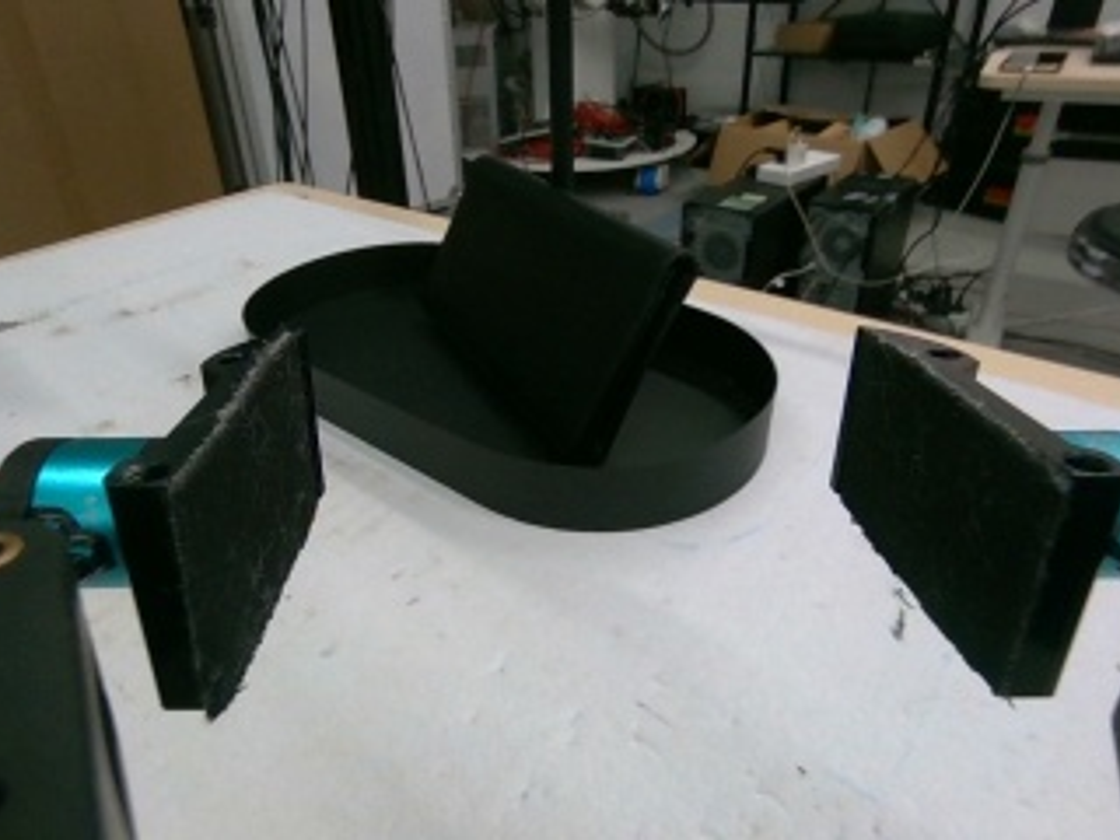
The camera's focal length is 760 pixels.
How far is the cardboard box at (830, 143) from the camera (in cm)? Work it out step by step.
True size ≈ 65.4 cm
Opposite edges: (715, 145), (932, 142)
Size in pixels = √((932 - 715)² + (145 - 142)²) = 217 px
Depth = focal length × true size / size in pixels = 760 × 65.4 / 217 = 229.1 cm
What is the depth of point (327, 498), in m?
0.311
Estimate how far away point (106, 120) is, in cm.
180.1
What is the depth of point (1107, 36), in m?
1.215
